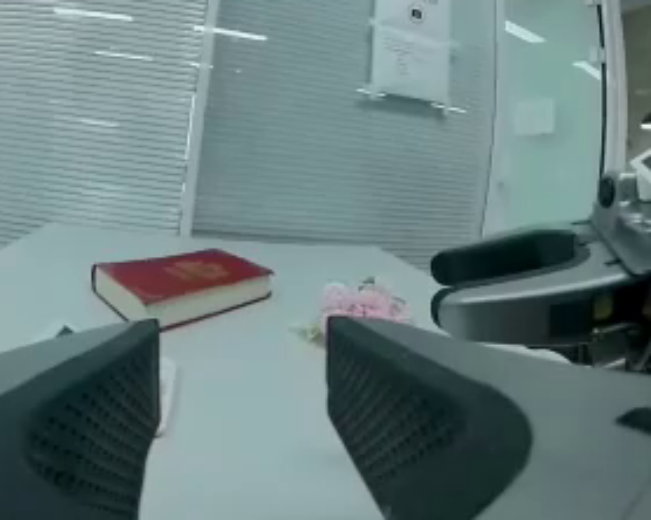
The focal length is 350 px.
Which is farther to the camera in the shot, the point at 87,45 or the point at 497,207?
the point at 497,207

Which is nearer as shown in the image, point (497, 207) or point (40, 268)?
point (40, 268)

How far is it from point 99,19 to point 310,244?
94.6cm

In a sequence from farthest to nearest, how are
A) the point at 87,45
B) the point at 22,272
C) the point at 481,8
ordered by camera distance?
1. the point at 481,8
2. the point at 87,45
3. the point at 22,272

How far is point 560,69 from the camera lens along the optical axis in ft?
5.377

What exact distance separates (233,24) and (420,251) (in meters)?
1.033

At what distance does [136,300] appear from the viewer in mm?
450

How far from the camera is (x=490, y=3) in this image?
3.932 feet

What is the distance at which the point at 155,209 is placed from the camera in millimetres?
950

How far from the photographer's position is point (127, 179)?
2.929 ft

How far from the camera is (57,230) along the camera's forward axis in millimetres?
763

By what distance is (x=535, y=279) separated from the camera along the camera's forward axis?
0.591 ft

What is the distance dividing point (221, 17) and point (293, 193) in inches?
23.73

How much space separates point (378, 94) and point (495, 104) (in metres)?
0.552

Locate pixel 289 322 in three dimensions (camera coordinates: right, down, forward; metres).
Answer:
(-0.057, 0.103, 0.598)

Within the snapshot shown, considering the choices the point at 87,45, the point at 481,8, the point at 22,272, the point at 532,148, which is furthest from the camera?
the point at 532,148

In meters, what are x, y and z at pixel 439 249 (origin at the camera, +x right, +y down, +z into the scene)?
(0.434, -0.030, 1.394)

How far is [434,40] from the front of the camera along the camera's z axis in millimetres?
1135

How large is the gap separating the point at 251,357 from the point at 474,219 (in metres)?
1.201

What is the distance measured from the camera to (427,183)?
4.234 ft

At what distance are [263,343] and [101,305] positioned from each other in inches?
10.12

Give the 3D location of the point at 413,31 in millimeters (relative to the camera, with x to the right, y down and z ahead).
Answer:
(350, -778, 1093)
